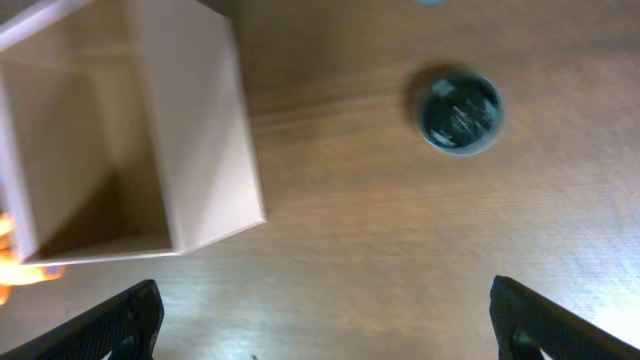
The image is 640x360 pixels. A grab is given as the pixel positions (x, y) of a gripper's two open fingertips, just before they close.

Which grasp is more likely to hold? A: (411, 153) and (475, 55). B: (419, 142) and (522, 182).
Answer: A

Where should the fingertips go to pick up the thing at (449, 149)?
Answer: [[409, 99], [511, 136]]

